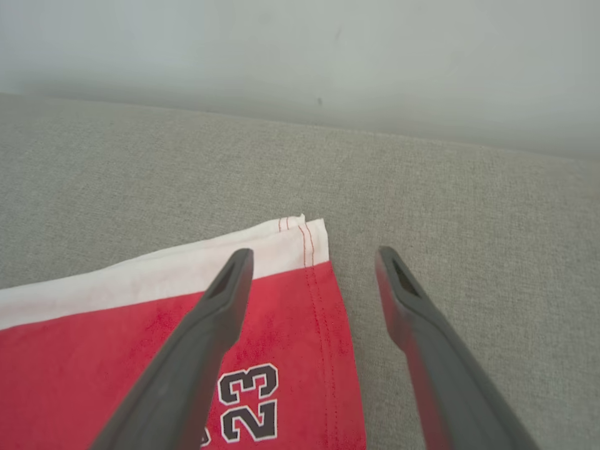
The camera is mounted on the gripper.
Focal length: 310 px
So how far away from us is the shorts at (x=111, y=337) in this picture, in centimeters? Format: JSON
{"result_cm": 18.8}

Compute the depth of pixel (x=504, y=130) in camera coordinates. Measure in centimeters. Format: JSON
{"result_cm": 34.0}

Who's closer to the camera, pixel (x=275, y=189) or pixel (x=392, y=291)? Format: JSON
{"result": "pixel (x=392, y=291)"}

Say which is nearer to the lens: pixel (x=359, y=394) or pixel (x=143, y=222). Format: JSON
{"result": "pixel (x=359, y=394)"}

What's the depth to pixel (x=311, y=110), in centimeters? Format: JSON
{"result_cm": 40.6}

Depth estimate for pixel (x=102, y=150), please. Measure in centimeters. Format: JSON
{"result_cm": 28.3}

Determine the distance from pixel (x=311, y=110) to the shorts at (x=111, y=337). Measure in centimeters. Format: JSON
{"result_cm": 33.5}

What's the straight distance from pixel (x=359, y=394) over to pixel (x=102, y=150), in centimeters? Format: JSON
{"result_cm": 28.8}

